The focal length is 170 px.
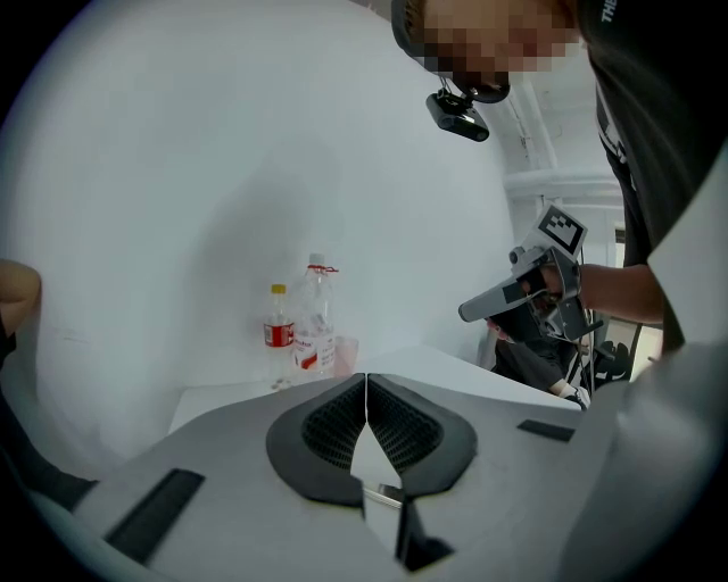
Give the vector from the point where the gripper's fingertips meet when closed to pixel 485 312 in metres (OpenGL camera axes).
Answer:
(0.120, 0.031, -0.051)

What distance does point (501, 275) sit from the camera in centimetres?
125.8

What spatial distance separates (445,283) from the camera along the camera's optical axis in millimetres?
728

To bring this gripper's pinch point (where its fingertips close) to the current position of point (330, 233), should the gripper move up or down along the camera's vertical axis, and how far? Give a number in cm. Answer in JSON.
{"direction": "up", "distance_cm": 19.6}

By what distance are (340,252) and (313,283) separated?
0.122 m

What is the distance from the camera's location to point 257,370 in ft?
1.154

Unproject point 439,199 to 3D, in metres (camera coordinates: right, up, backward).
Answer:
(0.316, 0.388, -0.646)

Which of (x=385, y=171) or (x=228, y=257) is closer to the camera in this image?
(x=228, y=257)

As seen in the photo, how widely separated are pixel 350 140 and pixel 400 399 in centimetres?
58.5

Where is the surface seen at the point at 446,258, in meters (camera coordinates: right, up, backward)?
(0.360, 0.143, -0.712)

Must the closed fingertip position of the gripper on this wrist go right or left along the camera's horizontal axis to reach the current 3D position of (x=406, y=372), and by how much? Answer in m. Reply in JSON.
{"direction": "right", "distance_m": 0.118}

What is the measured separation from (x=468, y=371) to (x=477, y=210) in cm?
90.8

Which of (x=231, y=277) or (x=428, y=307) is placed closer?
(x=231, y=277)

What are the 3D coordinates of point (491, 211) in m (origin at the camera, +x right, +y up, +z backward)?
(0.939, 0.585, -1.039)

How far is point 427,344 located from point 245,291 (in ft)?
2.276

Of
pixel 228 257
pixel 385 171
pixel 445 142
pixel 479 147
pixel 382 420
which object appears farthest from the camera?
pixel 479 147

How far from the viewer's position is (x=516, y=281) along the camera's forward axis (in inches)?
5.58

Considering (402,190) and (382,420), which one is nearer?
(382,420)

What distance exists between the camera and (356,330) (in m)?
0.495

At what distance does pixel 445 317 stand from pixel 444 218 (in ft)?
1.485

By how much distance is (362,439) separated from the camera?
0.249m

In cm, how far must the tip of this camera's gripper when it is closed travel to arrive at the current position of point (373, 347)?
45.1

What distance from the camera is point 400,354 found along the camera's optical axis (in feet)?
1.970

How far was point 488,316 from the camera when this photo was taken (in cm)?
16.1

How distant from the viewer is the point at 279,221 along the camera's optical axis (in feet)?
1.117

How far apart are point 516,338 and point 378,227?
0.431m

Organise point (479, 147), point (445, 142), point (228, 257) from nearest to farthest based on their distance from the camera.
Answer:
point (228, 257) → point (445, 142) → point (479, 147)
